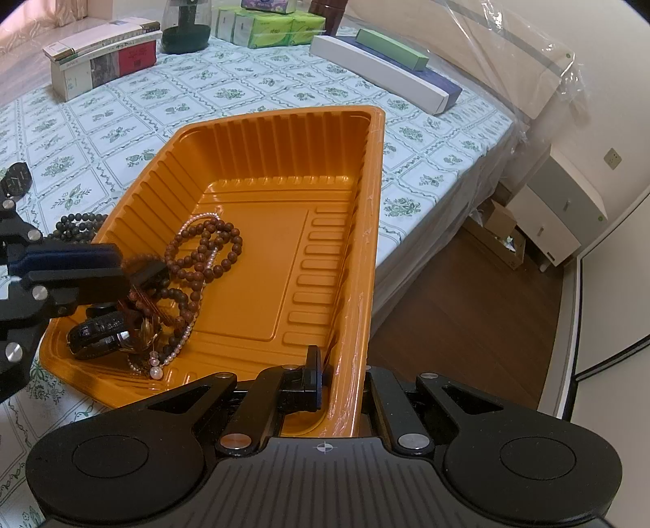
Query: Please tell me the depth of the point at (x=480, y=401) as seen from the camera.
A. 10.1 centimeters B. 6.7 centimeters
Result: B
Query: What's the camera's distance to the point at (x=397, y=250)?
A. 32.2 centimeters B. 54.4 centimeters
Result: A
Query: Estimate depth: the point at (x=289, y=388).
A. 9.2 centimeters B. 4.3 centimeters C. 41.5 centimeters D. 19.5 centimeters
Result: A
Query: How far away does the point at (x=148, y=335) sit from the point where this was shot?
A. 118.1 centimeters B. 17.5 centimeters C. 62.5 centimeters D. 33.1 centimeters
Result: B
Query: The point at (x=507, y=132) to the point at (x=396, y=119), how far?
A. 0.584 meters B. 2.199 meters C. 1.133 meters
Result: A
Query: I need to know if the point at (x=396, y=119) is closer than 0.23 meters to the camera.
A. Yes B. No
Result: B
